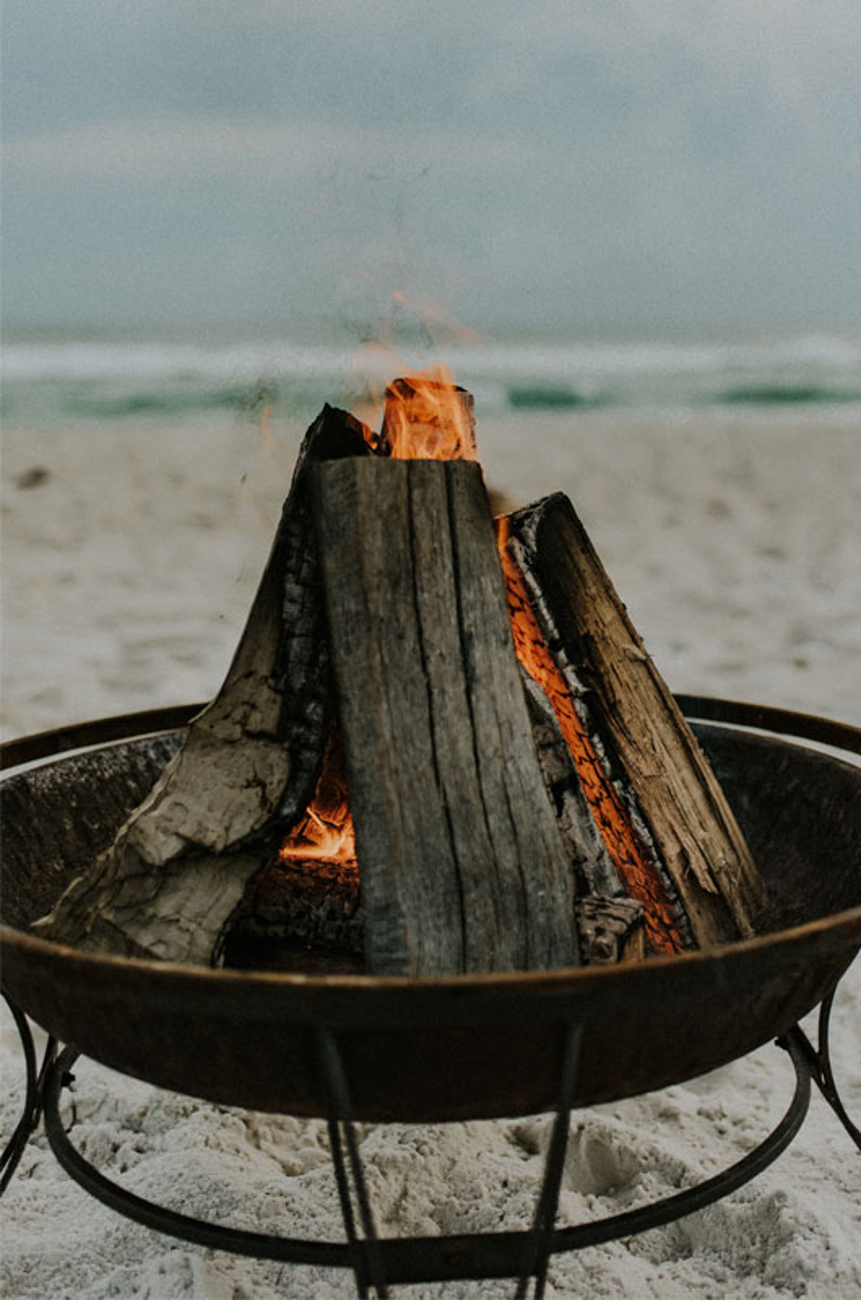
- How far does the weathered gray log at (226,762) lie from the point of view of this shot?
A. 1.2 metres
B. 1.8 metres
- A.
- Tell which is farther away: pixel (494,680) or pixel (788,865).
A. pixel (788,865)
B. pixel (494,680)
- A.
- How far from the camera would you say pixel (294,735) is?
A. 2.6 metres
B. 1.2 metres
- B.
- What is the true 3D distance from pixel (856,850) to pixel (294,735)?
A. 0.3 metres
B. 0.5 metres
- B.
